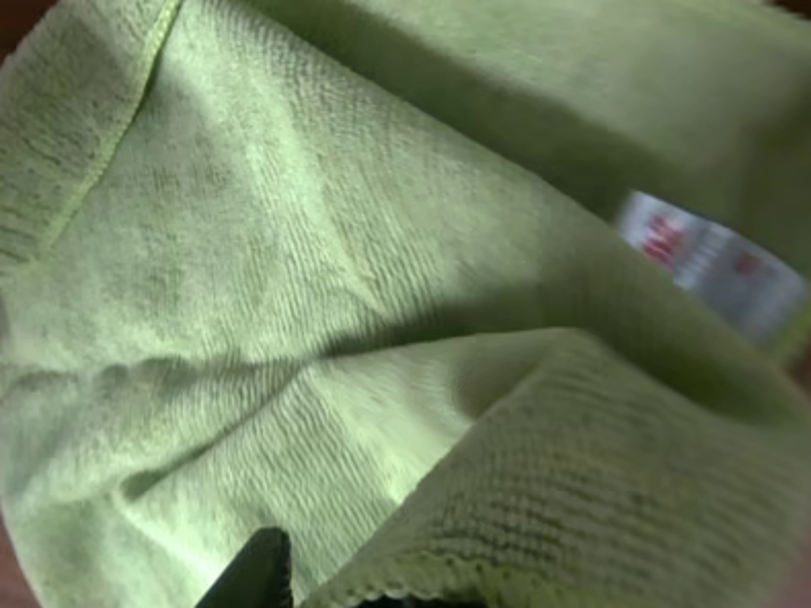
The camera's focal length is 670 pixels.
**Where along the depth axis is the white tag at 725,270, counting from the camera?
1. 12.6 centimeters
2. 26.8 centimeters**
1.

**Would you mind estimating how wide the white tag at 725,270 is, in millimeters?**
13 millimeters.

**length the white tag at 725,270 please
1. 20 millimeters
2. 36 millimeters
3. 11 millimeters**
2.

